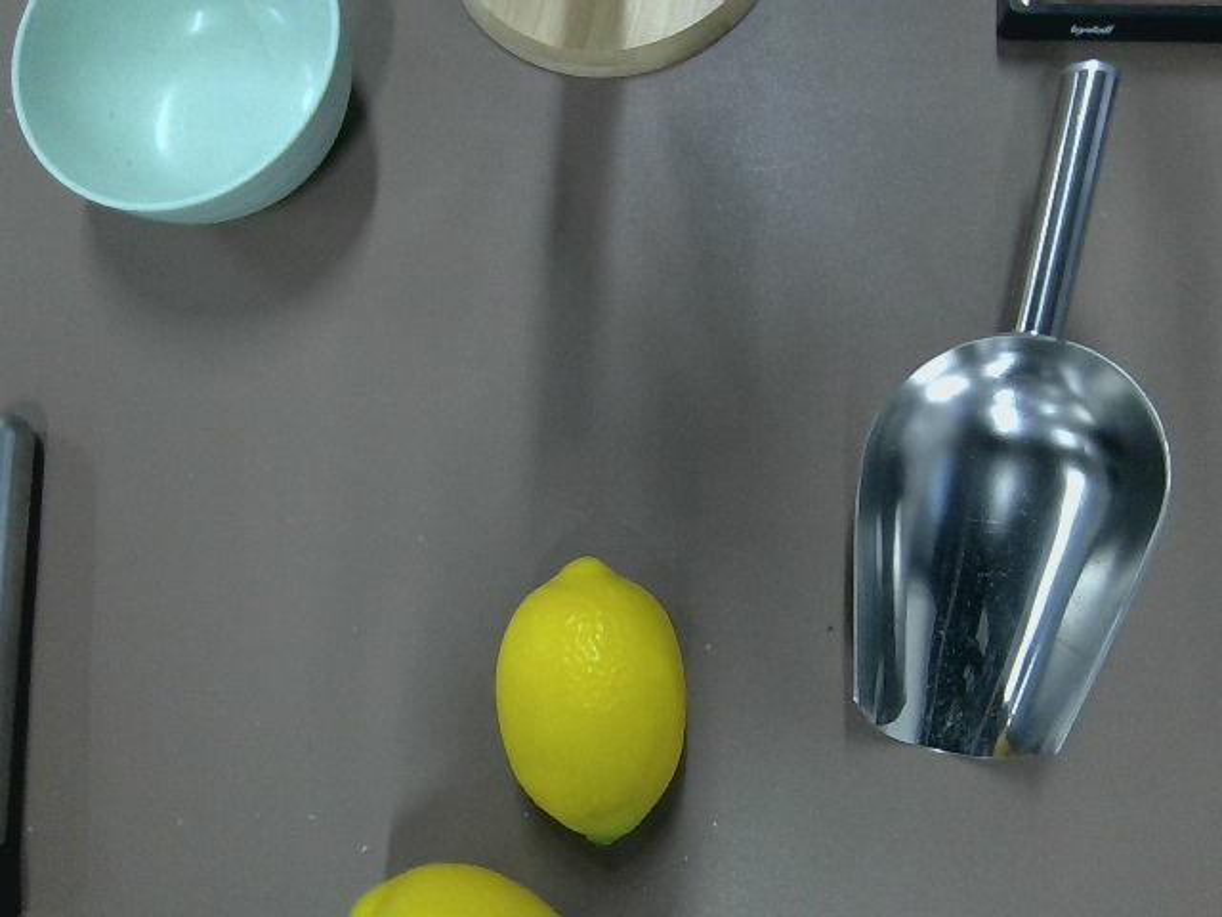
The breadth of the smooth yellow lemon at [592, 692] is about 6.2 cm.
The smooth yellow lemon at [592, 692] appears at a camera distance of 27.5 cm.
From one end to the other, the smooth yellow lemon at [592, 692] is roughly 9.1 cm.
